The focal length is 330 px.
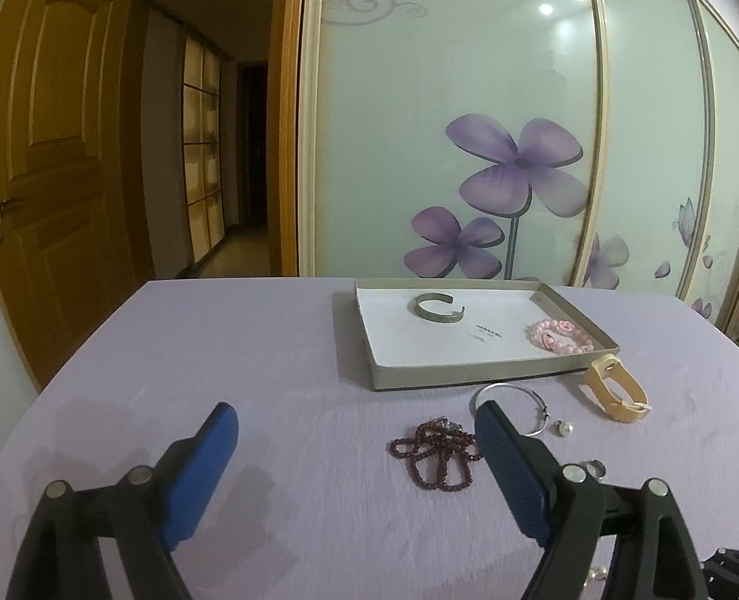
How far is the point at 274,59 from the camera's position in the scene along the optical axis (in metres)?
0.61

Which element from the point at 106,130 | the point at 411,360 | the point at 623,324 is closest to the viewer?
the point at 411,360

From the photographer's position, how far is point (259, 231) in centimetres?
361.8

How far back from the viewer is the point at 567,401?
0.27 meters

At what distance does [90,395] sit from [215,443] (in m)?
0.27

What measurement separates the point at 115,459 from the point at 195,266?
269.1 centimetres

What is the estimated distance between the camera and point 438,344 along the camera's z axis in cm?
35.5

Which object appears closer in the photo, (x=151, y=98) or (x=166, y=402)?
(x=166, y=402)

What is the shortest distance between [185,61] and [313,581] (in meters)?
2.96

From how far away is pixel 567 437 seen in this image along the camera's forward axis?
9.13 inches

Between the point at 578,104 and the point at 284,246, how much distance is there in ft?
3.01

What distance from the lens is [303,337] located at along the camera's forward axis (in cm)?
35.4

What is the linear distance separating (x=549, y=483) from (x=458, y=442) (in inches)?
6.98

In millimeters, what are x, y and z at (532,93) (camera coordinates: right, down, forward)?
(431, -549, 677)

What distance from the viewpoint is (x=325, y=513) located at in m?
0.17

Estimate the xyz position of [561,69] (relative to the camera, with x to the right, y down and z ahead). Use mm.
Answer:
(533, -645, 640)

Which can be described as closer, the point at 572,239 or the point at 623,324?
the point at 623,324

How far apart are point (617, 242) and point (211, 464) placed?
4.189 ft

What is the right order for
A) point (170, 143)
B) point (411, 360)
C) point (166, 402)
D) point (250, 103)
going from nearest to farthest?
point (166, 402)
point (411, 360)
point (170, 143)
point (250, 103)

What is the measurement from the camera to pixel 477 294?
0.47 metres

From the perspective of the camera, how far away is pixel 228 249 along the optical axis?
314.3cm

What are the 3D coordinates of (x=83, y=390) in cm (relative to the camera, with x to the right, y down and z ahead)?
(-28.6, 8.6, 23.1)
